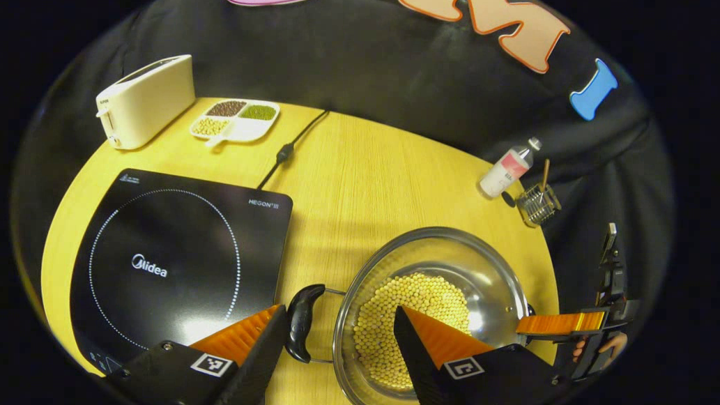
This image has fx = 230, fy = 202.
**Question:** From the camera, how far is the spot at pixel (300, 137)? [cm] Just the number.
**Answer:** 37.2

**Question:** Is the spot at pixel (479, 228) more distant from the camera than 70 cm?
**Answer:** No

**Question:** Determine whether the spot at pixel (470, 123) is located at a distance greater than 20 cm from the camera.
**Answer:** Yes

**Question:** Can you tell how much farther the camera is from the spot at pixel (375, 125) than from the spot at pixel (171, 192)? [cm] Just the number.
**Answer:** 28.3

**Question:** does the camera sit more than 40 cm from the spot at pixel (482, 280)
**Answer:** No

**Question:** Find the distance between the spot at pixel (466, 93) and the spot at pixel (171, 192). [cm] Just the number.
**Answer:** 53.4

